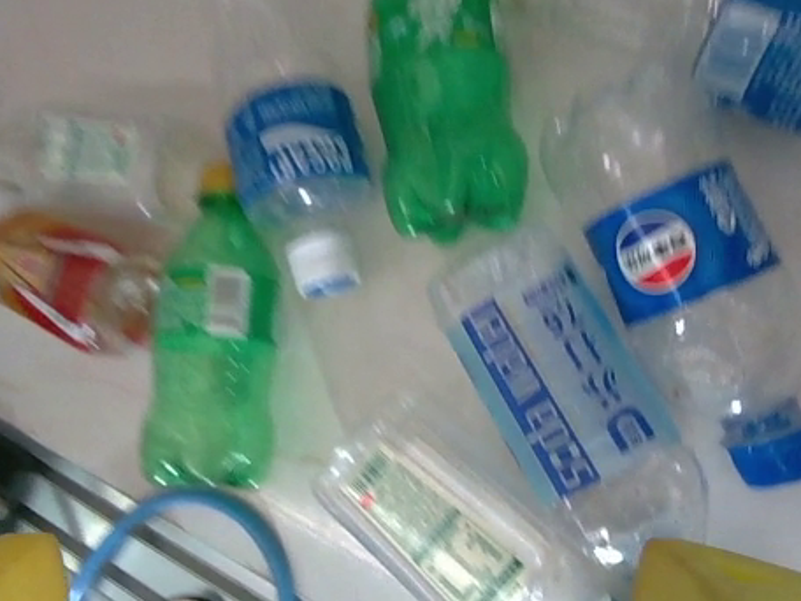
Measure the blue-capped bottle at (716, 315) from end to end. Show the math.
Actual span ≈ 15.4 cm
Edge pixels: (603, 91), (799, 478)
Apparent span = sqrt((799 - 603)^2 + (478 - 91)^2) = 434 px
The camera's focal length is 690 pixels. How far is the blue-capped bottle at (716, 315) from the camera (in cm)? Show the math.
Depth = focal length * actual span / apparent span = 690 * 15.4 / 434 = 24.5 cm
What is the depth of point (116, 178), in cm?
33.5
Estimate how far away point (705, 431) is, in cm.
27.6
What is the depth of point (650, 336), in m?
0.244
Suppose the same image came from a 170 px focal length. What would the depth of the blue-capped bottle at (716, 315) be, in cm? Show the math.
Depth = focal length * actual span / apparent span = 170 * 15.4 / 434 = 6.0 cm
